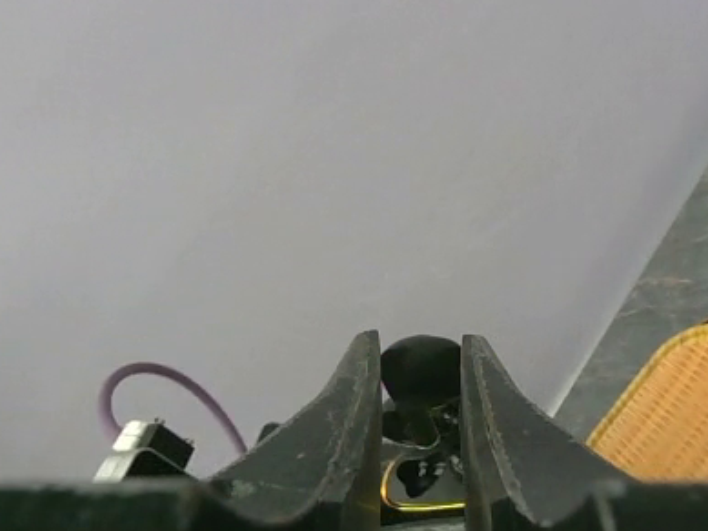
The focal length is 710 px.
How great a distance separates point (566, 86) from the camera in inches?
29.41

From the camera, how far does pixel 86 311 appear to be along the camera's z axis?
670 mm

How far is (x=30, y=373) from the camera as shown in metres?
0.67

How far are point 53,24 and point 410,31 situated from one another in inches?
12.49

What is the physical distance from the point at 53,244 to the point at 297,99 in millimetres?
252

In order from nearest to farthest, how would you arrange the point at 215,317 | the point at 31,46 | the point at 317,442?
the point at 317,442, the point at 31,46, the point at 215,317

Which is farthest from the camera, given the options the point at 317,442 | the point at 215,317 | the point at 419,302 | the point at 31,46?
the point at 419,302

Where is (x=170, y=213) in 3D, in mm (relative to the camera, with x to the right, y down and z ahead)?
(-166, -48, 672)

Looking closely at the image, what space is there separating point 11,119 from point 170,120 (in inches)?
4.96

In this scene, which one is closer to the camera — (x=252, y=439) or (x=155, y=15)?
(x=155, y=15)

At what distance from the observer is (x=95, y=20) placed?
62.8cm

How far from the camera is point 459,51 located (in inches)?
28.05

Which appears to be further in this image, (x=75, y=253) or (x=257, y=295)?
(x=257, y=295)

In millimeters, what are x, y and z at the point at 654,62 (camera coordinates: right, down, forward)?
(340, -231, 768)

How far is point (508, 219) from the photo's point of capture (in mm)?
755

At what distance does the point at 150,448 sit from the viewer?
0.31 meters

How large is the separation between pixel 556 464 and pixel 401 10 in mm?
670

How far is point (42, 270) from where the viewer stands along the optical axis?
654mm

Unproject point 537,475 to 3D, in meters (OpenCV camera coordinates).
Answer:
(0.020, 0.023, 0.076)

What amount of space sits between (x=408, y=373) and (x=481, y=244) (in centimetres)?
61.9

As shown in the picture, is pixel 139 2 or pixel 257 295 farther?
pixel 257 295

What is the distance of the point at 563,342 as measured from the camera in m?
0.80

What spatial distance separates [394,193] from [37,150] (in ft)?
1.06
